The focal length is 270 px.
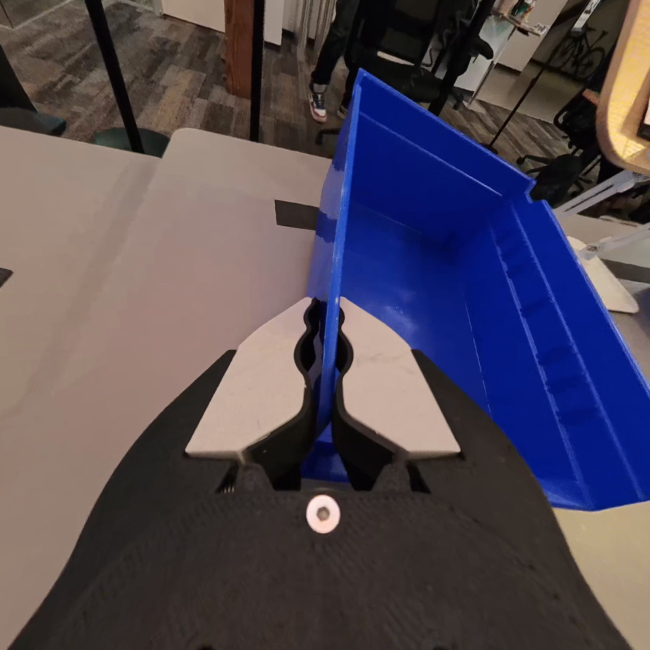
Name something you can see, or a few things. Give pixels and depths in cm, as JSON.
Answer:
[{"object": "blue plastic bin", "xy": [422, 246], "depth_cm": 32.1}, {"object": "table", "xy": [141, 281], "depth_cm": 24.1}]

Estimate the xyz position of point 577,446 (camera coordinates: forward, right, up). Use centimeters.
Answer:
(18.5, 17.2, -8.2)

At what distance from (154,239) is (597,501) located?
1.316 feet

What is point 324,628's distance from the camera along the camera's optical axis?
3.7 centimetres

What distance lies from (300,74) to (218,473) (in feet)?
11.76

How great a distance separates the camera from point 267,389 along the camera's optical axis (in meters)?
0.08

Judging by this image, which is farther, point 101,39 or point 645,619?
point 101,39

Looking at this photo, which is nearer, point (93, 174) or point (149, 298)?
point (149, 298)

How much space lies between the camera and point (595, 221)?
22.66 inches

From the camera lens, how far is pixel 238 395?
0.250ft

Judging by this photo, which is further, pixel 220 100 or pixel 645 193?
pixel 645 193

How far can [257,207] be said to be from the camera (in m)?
0.33

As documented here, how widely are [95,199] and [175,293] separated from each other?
8.44 inches

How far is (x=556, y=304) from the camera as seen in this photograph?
0.727 ft

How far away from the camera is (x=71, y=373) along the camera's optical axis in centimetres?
19.0

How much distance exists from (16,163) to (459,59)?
1.94 m

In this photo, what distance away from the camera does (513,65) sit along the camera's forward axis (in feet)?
12.80

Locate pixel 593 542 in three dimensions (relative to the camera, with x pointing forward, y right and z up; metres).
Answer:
(0.214, 0.211, -0.171)
